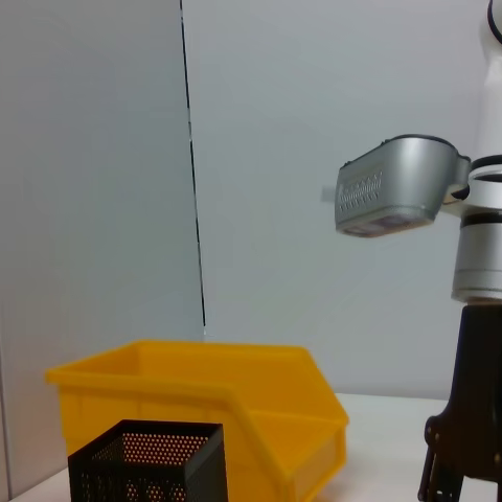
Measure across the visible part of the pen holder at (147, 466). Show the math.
Real size ≈ 9.6 cm
Opposite edges: (68, 461), (224, 461)
Size in the image = 224 - 68 = 156 px
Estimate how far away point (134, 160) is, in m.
0.79
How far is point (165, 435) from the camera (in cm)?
41.2
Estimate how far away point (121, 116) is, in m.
0.77
